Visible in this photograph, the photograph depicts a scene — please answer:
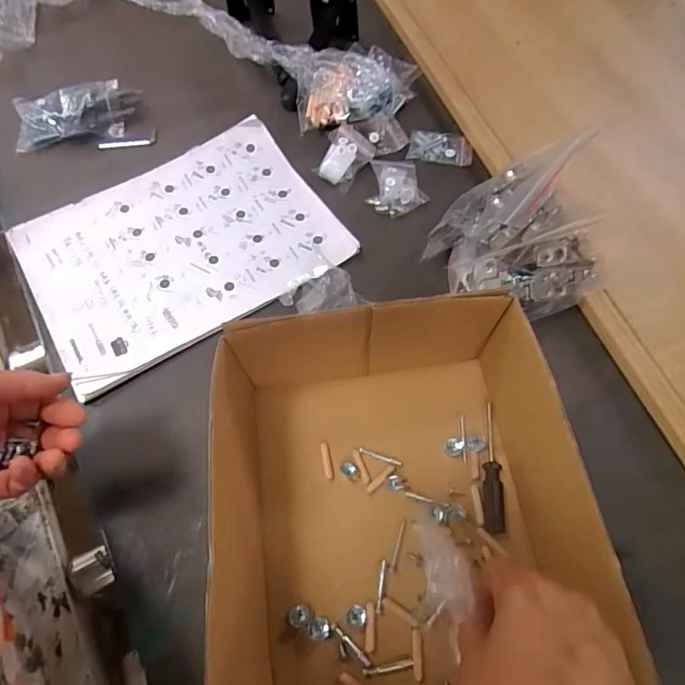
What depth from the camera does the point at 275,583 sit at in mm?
344

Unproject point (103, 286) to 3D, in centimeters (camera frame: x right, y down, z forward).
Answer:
(-22.9, -5.4, 46.2)

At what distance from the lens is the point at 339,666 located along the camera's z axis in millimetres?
324

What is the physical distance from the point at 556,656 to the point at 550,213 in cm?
31.2

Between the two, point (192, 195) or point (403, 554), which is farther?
point (192, 195)

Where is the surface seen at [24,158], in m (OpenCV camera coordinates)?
(-0.353, -0.205, 0.537)

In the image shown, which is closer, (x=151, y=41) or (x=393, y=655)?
(x=393, y=655)

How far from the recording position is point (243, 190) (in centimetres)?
51.5

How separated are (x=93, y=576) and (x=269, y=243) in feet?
1.05

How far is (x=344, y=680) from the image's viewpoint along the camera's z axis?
1.051 feet

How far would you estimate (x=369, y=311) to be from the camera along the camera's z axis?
32.1 centimetres

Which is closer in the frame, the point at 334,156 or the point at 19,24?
the point at 334,156

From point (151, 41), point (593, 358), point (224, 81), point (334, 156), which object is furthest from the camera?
point (151, 41)

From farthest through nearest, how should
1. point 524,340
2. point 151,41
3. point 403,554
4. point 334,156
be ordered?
point 151,41
point 334,156
point 403,554
point 524,340

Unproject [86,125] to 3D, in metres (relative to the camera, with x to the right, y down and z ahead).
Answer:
(-0.288, -0.244, 0.542)

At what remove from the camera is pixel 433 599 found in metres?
0.34

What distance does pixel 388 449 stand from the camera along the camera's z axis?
387 mm

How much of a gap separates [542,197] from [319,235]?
8.52 inches

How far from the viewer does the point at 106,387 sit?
0.41 metres

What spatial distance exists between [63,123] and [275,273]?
310 millimetres

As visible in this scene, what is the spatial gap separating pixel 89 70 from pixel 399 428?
61.4 cm

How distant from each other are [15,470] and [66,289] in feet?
0.78

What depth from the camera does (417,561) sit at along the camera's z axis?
13.82 inches
